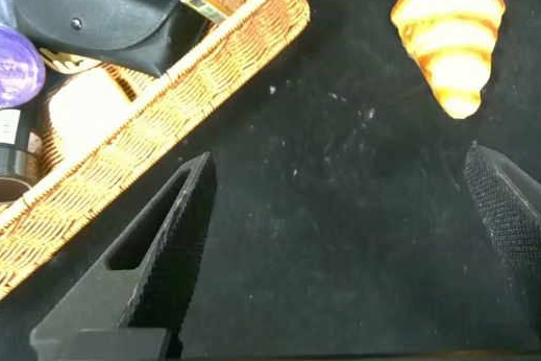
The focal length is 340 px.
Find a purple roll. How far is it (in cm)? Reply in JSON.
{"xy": [15, 67], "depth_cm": 27.0}
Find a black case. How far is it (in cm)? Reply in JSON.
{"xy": [140, 30], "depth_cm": 26.9}
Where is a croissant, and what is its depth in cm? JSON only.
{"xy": [446, 16], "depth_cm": 25.0}
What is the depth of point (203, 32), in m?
0.306
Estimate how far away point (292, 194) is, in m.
0.275
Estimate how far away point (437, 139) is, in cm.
27.0
